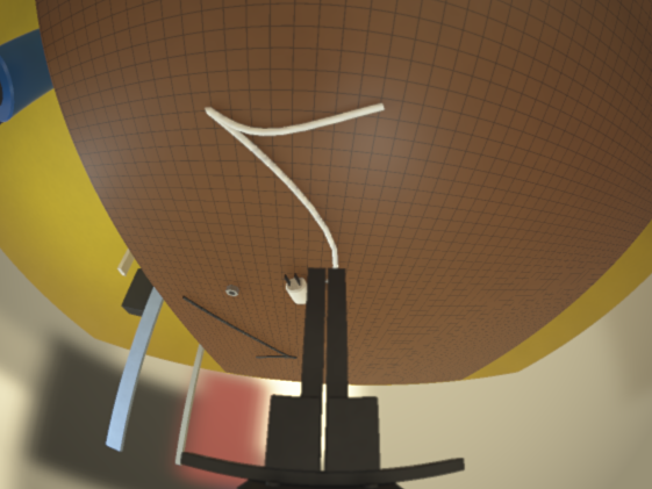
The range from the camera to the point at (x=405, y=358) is five hundred eighty-one millimetres.
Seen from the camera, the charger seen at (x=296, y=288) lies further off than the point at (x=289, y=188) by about ninety millimetres.
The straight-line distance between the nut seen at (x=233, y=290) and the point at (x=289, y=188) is one hundred ninety-two millimetres.
